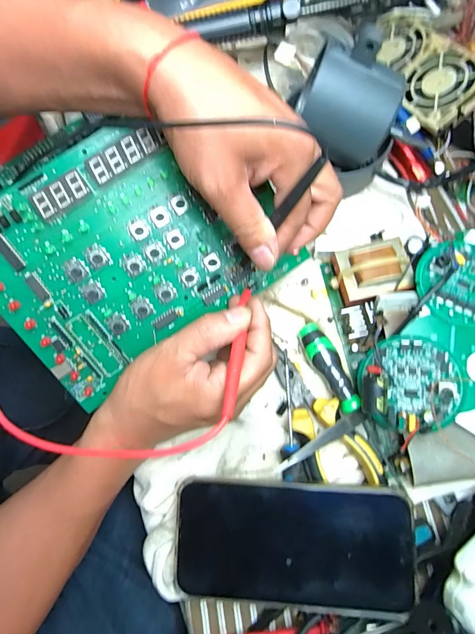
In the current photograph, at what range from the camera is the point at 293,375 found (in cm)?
30.9

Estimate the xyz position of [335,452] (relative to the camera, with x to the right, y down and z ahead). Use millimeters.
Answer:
(80, 110, 299)

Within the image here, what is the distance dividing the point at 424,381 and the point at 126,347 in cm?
22.5

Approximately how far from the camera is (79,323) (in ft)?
0.904

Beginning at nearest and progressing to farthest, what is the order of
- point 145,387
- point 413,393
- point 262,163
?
1. point 262,163
2. point 145,387
3. point 413,393

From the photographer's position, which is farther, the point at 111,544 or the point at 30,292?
the point at 111,544

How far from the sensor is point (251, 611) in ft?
0.960

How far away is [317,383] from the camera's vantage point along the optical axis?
0.308 metres

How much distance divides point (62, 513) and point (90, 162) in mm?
244

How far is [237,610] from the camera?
0.294m

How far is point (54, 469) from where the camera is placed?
0.906 ft

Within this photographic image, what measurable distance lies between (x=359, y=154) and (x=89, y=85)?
22.1 centimetres

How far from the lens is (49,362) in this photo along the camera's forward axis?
27.4 cm

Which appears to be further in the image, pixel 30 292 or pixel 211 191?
pixel 30 292

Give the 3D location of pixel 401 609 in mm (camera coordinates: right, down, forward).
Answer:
(107, 190, 239)

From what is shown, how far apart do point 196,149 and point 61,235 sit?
12.3cm

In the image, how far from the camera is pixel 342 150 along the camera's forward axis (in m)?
0.324

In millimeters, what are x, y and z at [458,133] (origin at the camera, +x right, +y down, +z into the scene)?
(229, -190, 382)

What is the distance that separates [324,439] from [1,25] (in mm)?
322

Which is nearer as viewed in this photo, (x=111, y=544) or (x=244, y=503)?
(x=244, y=503)

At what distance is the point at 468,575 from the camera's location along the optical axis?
223 millimetres

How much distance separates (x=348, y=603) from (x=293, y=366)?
0.544 feet

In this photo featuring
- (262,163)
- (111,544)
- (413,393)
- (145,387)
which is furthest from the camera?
(111,544)
